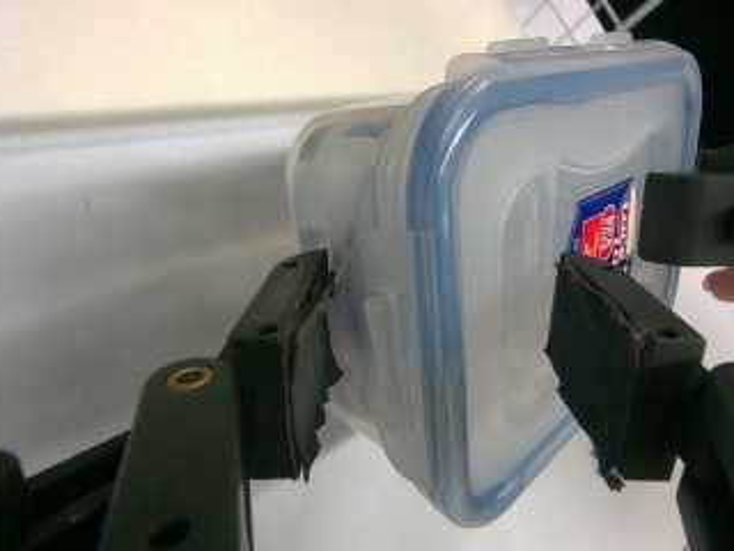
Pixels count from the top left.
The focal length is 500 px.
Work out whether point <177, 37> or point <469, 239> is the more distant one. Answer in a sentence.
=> In terms of distance to the camera, between point <177, 37> and point <469, 239> the larger belongs to point <177, 37>.
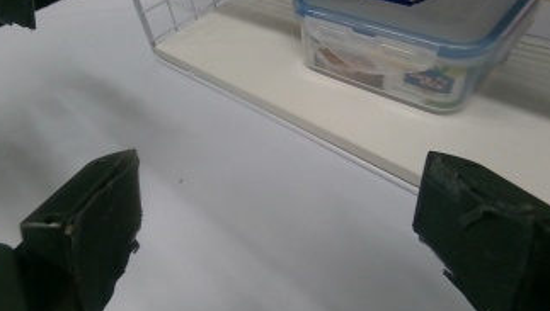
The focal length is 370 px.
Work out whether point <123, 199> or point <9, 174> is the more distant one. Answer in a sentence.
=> In terms of distance to the camera, between point <123, 199> and point <9, 174> the larger belongs to point <9, 174>.
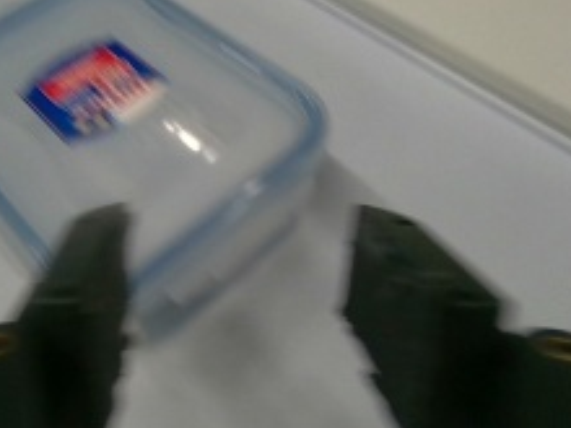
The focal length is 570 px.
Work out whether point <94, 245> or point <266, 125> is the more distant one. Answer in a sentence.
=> In terms of distance to the camera, between point <94, 245> and point <266, 125> the larger belongs to point <266, 125>.
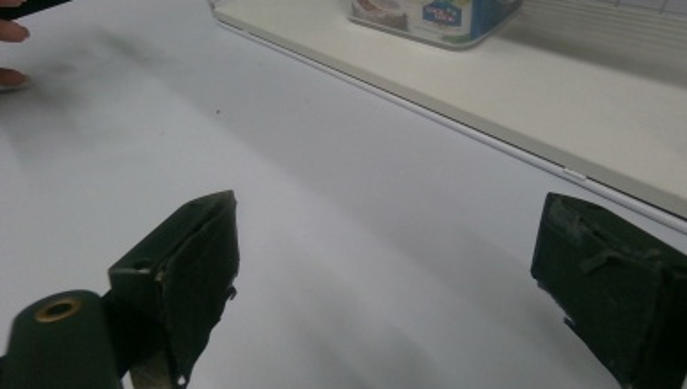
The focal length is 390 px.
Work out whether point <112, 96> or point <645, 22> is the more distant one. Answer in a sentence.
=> In terms of distance to the camera, between point <112, 96> and point <645, 22> the larger belongs to point <112, 96>.
